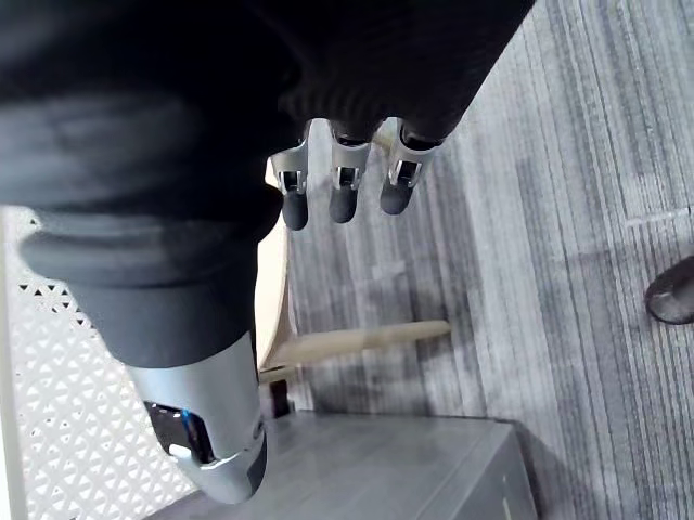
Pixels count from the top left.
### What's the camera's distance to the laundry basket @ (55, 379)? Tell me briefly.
About 251 mm from the camera.

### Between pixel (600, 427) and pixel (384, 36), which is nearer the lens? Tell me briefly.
Pixel (384, 36), by the look of it.

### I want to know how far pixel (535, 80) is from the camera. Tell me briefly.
Depth: 488 mm.

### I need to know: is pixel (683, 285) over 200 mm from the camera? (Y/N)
Y

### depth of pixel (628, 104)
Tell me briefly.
About 423 mm from the camera.

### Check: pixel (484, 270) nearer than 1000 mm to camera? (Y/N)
Y

